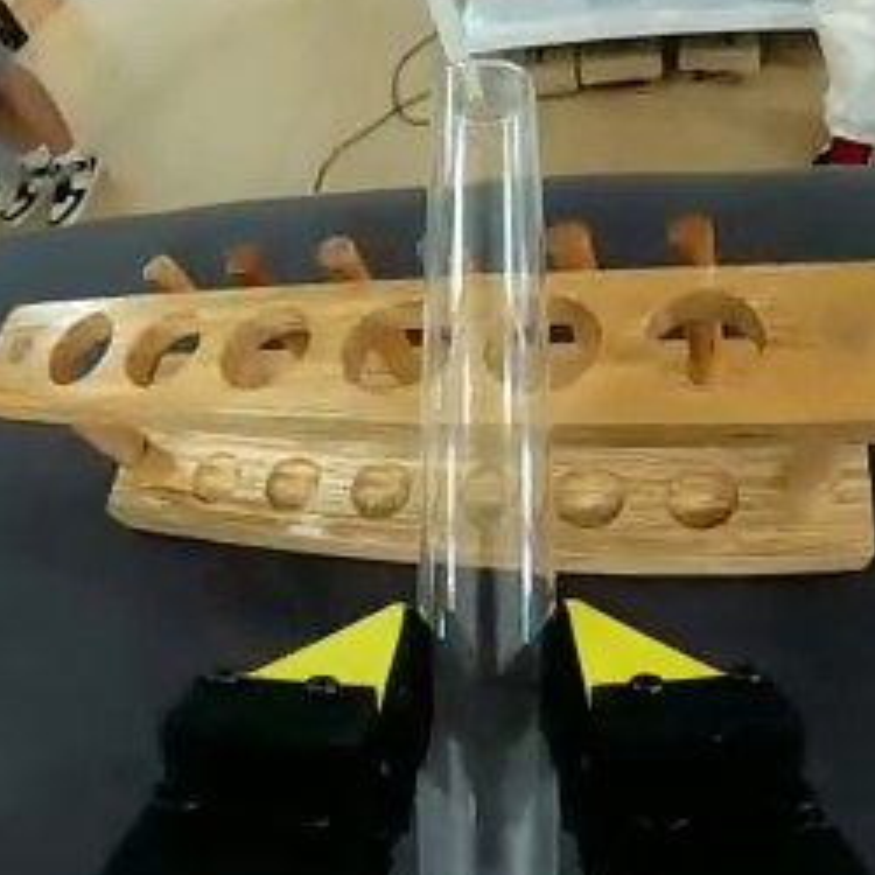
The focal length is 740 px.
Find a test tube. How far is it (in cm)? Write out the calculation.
Pixel: (477, 299)
Opposite edges: (421, 620), (547, 618)
Apparent size = √((547 − 421)² + (620 − 618)²) = 126 px
Actual size ≈ 1.8 cm
Distance from the camera = focal length × actual size / apparent size = 740 × 1.8 / 126 = 10.6 cm
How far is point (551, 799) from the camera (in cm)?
9.2
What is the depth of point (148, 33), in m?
2.42
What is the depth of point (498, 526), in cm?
10.2
